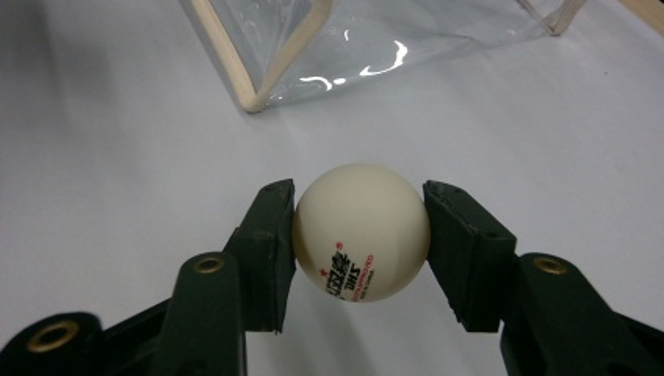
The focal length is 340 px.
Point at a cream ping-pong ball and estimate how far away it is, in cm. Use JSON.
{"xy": [360, 218], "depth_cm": 7.0}
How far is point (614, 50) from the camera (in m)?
0.25
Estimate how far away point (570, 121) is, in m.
0.21
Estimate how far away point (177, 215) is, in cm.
15.5
